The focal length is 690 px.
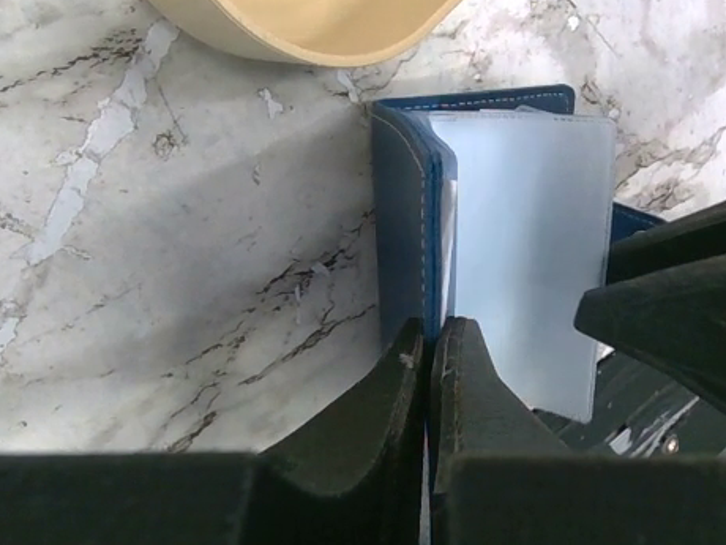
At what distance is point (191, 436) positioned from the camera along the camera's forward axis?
20.0 cm

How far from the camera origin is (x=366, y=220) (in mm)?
214

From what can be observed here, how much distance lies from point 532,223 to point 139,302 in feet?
0.348

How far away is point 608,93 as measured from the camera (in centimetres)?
26.5

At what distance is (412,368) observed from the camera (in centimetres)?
11.1

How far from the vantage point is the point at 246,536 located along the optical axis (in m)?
0.035

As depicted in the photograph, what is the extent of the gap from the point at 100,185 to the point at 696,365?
15.4 centimetres

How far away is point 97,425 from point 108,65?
0.088 meters

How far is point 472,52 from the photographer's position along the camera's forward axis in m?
0.221

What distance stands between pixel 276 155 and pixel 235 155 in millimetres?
12

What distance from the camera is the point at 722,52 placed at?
306 mm

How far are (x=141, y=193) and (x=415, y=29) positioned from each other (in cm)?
7.7

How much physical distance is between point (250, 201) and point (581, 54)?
0.469 feet

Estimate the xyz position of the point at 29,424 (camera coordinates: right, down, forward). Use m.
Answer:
(-0.077, 0.035, 0.175)

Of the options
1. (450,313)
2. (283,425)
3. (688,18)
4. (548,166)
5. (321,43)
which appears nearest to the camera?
(450,313)

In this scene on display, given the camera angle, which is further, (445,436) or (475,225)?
(475,225)

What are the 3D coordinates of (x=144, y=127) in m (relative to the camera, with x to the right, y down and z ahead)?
(-0.051, -0.035, 0.172)

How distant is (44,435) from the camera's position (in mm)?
178

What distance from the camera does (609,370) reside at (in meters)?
0.315

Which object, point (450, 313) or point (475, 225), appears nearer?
point (450, 313)

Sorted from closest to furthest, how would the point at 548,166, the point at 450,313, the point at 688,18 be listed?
the point at 450,313, the point at 548,166, the point at 688,18

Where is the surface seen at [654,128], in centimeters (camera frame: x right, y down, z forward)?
(13.0, -6.4, 28.9)

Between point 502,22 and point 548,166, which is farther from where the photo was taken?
point 502,22
